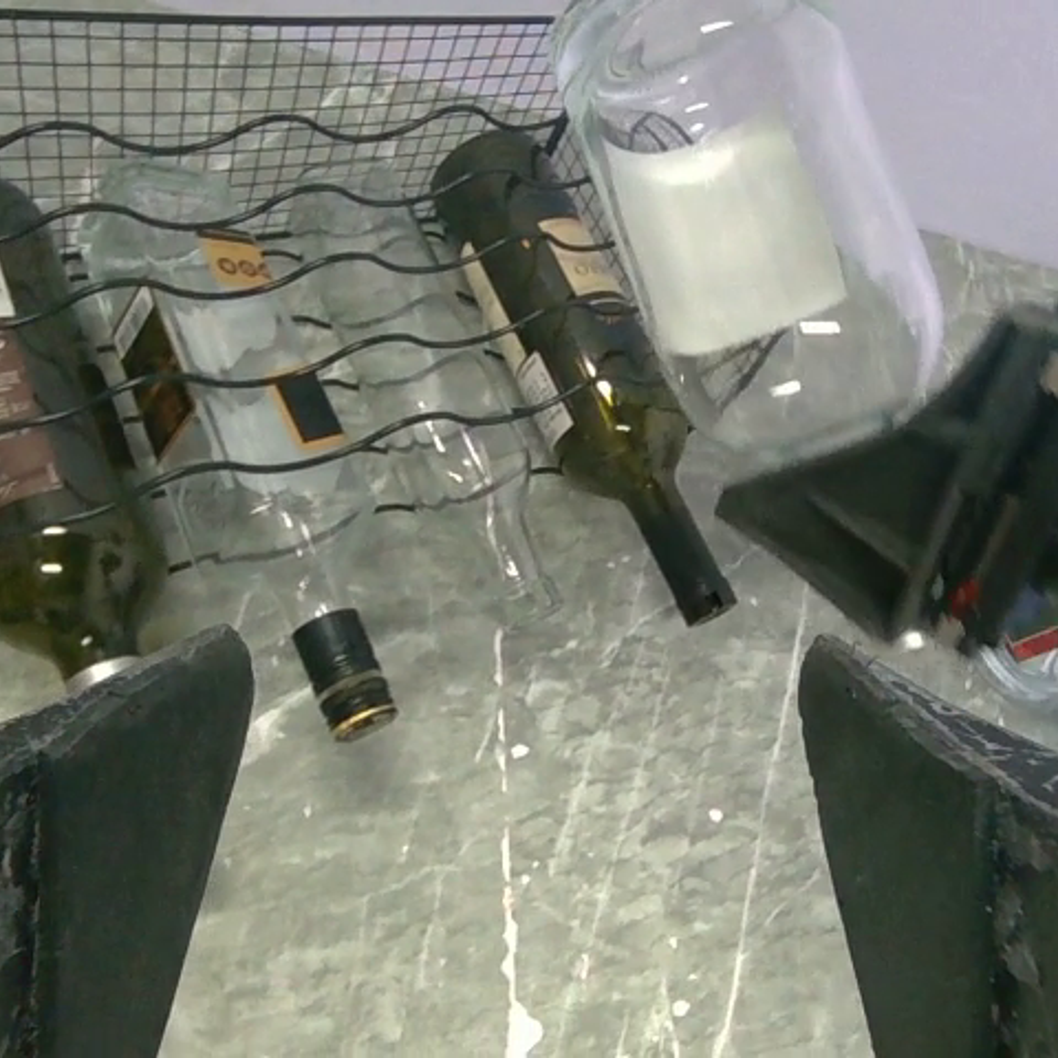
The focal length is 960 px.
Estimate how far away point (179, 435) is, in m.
0.400
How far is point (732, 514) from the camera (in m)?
0.320
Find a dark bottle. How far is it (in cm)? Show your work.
Location: (580, 353)
Edge pixels: (468, 142), (713, 616)
Apparent size = sqrt((713 - 468)**2 + (616 - 142)**2) = 534 px
True size ~ 29.5 cm
Depth = focal length * true size / apparent size = 960 * 29.5 / 534 = 53.0 cm
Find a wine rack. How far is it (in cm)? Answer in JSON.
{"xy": [36, 98], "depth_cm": 51.6}
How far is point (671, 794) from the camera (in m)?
0.493
